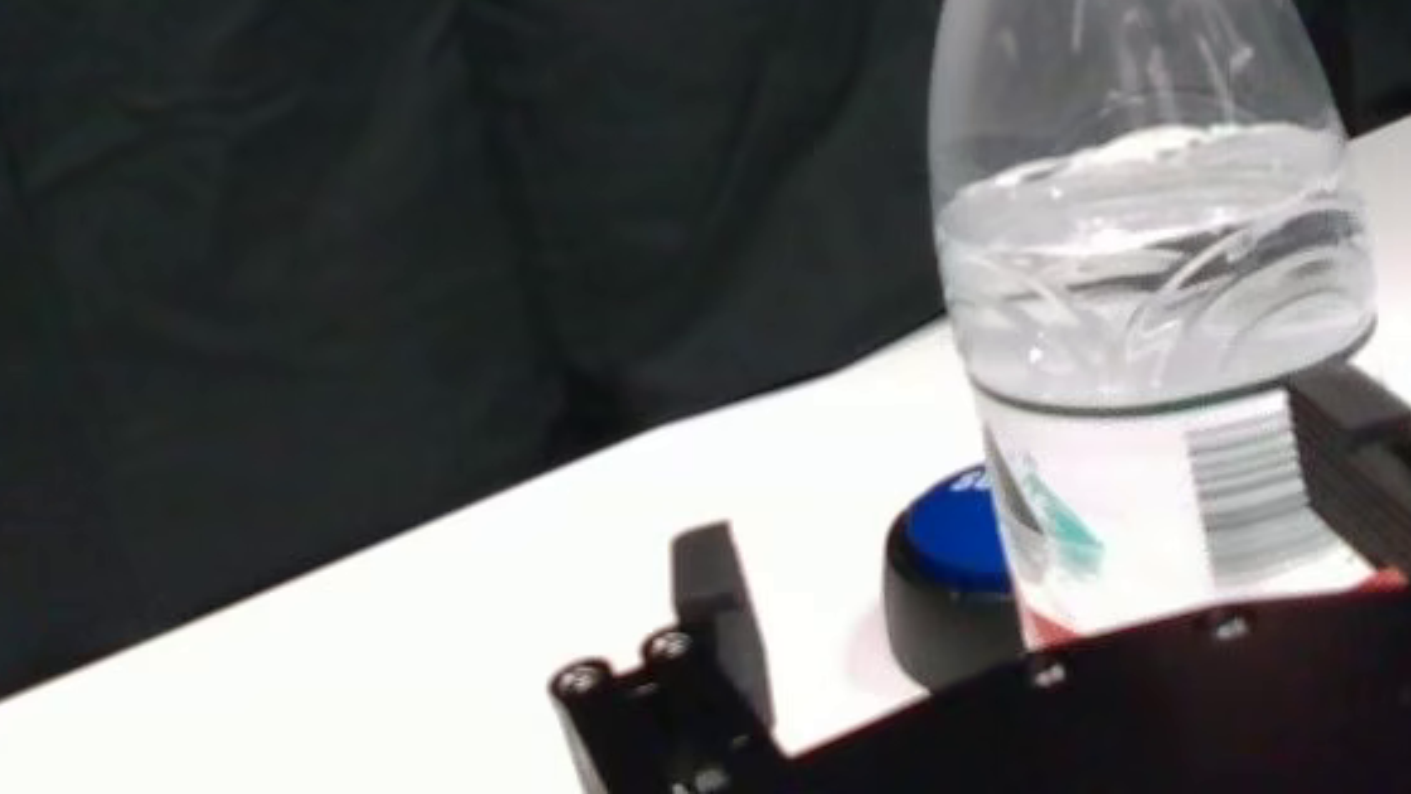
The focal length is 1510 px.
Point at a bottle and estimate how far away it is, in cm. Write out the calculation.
Pixel: (1152, 240)
Endpoints: (933, 189), (1337, 113)
Span in the image = √((1337 − 933)² + (189 − 113)²) = 411 px
Real span ≈ 5.9 cm
Depth = focal length × real span ÷ span in the image = 1510 × 5.9 ÷ 411 = 21.7 cm
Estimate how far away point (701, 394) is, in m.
0.624
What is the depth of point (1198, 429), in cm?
21.9
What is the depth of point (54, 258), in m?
0.501
